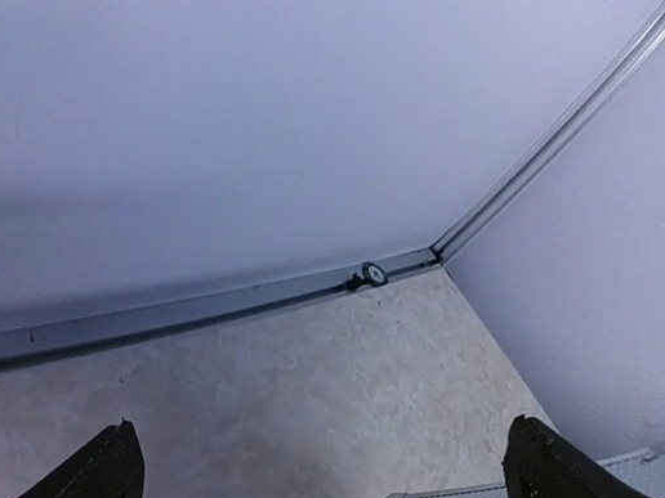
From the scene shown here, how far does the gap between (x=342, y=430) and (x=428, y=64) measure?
0.304 m

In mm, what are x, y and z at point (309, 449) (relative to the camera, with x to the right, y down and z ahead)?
(-17, 165, 349)

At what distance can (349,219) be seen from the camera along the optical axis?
1.414ft

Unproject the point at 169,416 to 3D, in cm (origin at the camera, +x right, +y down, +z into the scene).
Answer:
(-11.5, 12.1, 29.7)

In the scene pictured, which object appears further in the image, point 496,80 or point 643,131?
point 643,131

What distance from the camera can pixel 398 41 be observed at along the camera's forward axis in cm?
24.4

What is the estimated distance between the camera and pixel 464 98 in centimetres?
36.0

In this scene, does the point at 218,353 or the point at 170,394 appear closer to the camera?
the point at 170,394

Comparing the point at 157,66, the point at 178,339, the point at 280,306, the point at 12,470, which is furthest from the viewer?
the point at 280,306

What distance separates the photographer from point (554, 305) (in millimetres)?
659

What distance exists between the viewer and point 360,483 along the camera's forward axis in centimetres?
35.2

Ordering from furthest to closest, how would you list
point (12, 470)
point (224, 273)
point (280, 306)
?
point (280, 306) > point (224, 273) > point (12, 470)

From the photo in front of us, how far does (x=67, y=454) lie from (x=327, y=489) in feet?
0.653

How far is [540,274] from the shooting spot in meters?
0.671

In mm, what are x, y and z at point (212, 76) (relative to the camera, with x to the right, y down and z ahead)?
(-54, -77, 189)

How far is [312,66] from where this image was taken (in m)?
0.223

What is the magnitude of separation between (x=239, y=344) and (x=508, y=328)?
50.3 cm

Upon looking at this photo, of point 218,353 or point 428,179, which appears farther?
point 428,179

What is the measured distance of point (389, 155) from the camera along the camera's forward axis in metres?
0.366

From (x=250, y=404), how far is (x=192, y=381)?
5.0 centimetres

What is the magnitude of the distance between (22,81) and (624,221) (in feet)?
2.304

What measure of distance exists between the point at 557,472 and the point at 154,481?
26.9cm

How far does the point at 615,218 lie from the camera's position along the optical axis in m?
0.584
